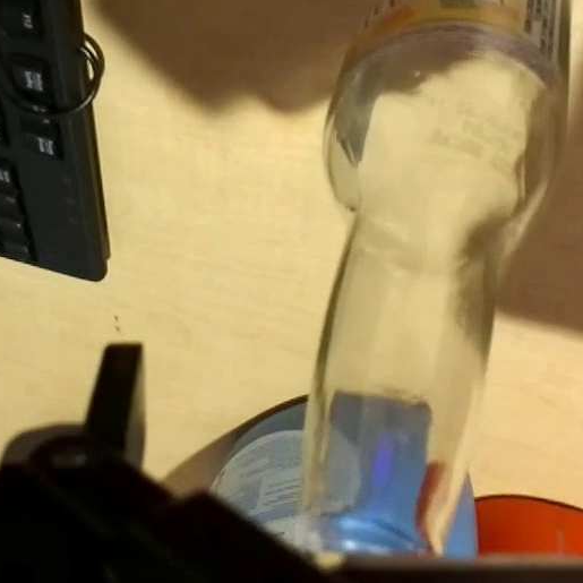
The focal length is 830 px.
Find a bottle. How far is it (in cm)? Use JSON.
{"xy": [446, 110], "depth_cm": 19.7}
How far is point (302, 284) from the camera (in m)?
0.445
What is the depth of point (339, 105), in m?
0.214
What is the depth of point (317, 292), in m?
0.447
